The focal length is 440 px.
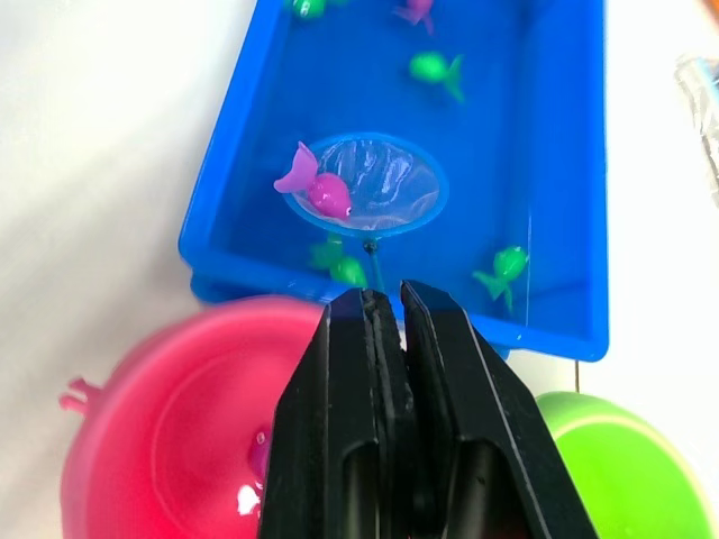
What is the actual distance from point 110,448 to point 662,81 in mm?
494

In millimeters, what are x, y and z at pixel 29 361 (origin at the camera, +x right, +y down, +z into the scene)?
(-150, 43, 195)

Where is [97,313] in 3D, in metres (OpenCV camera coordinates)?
(-0.128, 0.023, 0.210)

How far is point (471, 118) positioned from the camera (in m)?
0.30

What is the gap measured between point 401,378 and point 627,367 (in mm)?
282

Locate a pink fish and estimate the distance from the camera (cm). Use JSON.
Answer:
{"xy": [327, 194], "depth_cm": 20.9}

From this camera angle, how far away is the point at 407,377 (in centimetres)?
6.8

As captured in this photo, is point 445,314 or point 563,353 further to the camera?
point 563,353

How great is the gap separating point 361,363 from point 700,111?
1.558 ft

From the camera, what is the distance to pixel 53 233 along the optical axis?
0.701ft

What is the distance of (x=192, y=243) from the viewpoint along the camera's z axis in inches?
7.01

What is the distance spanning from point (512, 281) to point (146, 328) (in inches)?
7.97

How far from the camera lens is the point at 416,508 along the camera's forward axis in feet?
0.20

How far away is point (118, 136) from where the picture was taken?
0.774ft

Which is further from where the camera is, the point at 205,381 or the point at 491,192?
the point at 491,192

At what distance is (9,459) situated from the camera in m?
0.18

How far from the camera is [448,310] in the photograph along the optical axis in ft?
0.26

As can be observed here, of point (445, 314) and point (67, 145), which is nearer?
point (445, 314)
